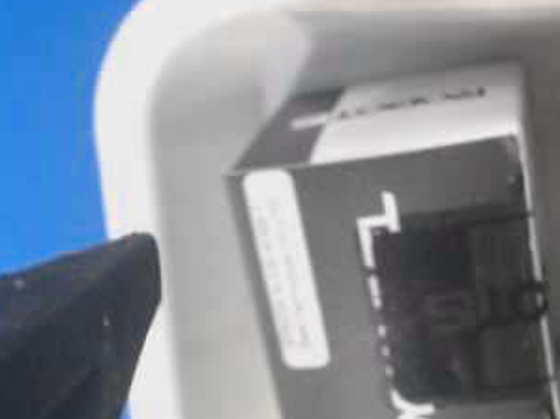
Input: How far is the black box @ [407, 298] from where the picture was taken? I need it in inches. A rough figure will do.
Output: 8
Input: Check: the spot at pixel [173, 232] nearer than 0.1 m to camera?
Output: no
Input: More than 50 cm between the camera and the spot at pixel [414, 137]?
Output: no
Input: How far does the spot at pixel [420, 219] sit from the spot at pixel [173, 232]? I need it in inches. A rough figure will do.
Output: 2
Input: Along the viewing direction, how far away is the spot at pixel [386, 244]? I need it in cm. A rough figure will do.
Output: 20
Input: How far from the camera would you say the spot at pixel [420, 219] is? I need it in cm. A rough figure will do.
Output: 19
